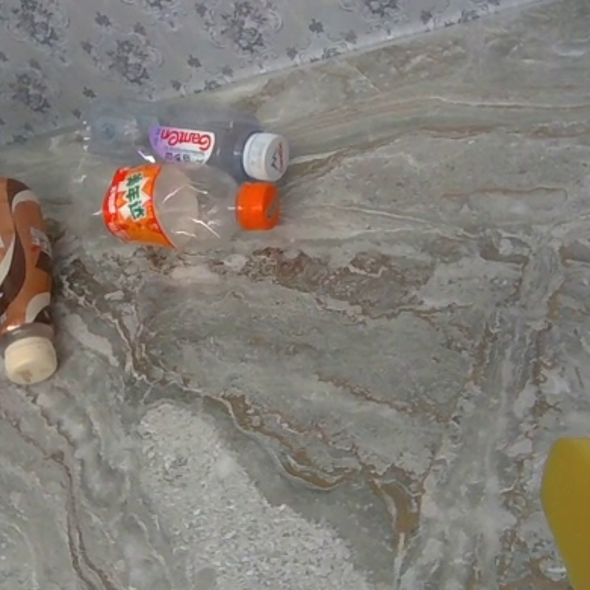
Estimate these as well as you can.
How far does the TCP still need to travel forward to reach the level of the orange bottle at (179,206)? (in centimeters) That'd be 28.4 centimeters.
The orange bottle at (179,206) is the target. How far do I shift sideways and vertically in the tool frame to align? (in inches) Go 1.7 inches to the left and 2.5 inches down.
